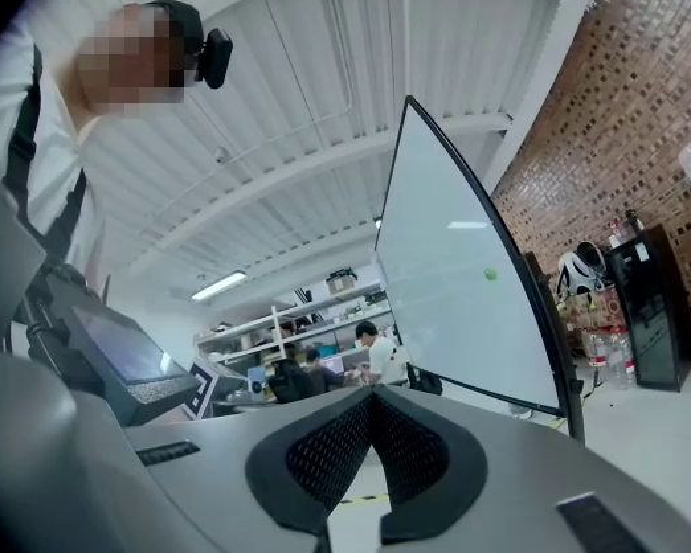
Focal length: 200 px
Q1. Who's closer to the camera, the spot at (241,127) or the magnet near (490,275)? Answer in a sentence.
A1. Between the spot at (241,127) and the magnet near (490,275), the one more in the foreground is the magnet near (490,275).

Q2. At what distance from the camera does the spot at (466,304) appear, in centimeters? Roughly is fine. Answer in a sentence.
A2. The depth of the spot at (466,304) is 51 centimeters.

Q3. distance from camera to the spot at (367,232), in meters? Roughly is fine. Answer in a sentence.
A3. The camera sees the spot at (367,232) at a depth of 3.40 meters.

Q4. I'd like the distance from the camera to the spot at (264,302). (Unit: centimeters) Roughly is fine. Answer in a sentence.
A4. In camera coordinates, the spot at (264,302) has a depth of 393 centimeters.

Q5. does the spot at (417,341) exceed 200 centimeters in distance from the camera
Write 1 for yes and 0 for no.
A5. 0

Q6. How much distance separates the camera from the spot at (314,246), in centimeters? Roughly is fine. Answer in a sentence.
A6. In this image, the depth of the spot at (314,246) is roughly 351 centimeters.

